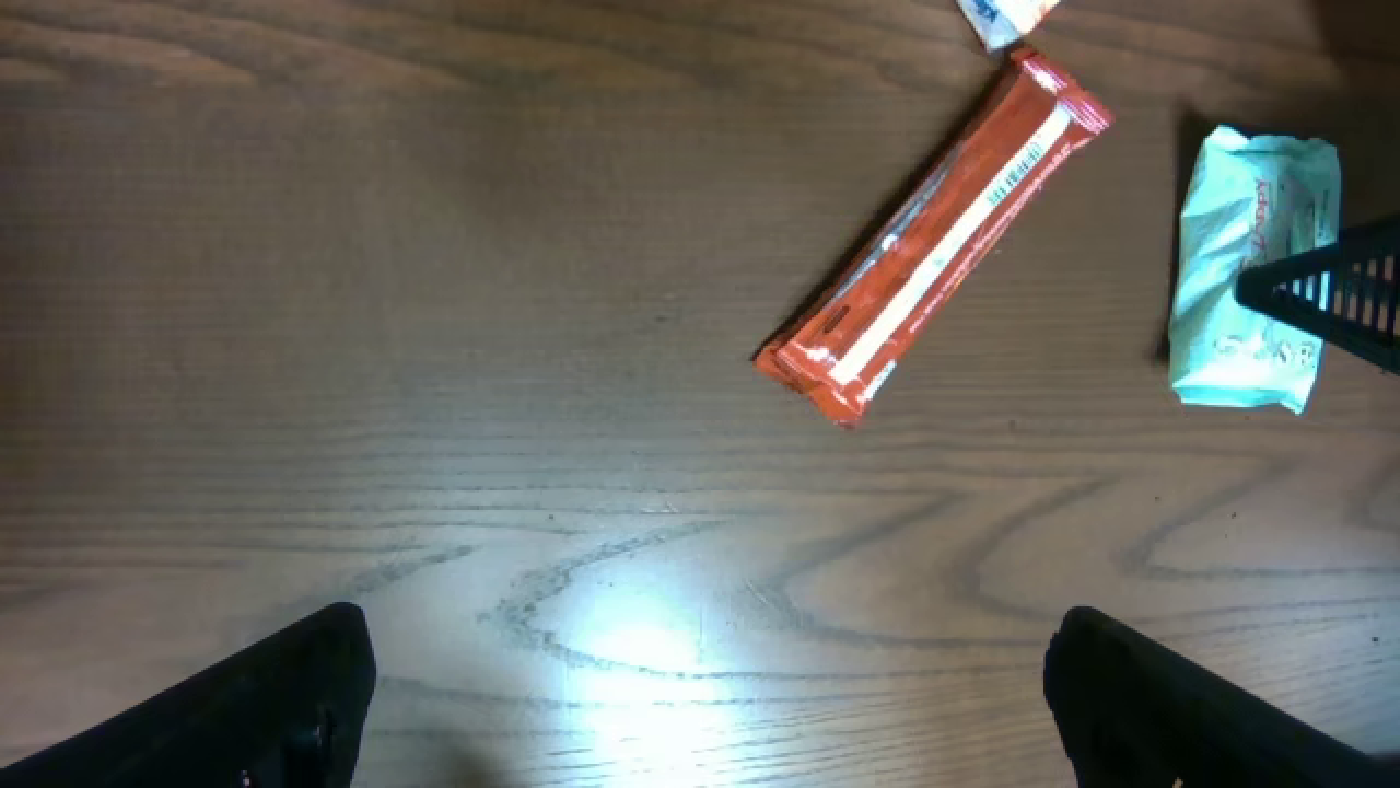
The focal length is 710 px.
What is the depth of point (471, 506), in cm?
28.8
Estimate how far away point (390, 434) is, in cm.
27.8
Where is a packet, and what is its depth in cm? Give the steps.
Position in the image: (1261, 211)
Endpoints: (1239, 405), (1269, 137)
Size in pixels = sqrt((1269 - 1239)^2 + (405 - 137)^2) = 270 px
Actual size ≈ 13.0 cm
Distance = focal length * actual size / size in pixels = 710 * 13.0 / 270 = 34.2 cm
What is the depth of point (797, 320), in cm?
30.8
